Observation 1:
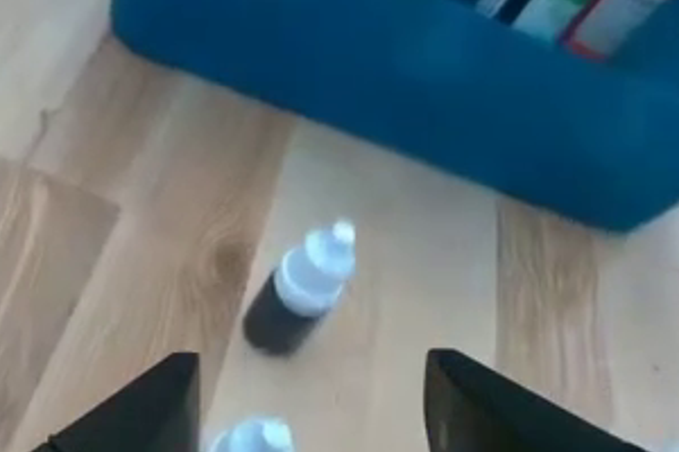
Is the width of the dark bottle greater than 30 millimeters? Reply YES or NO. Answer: NO
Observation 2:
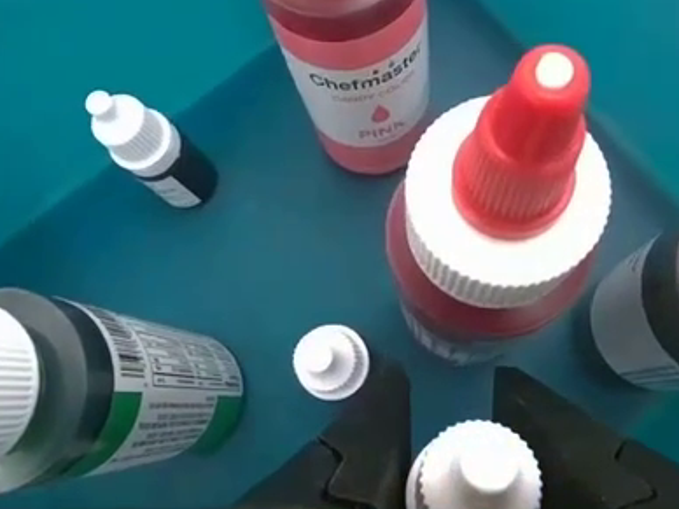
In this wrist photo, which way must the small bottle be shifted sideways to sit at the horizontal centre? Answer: right
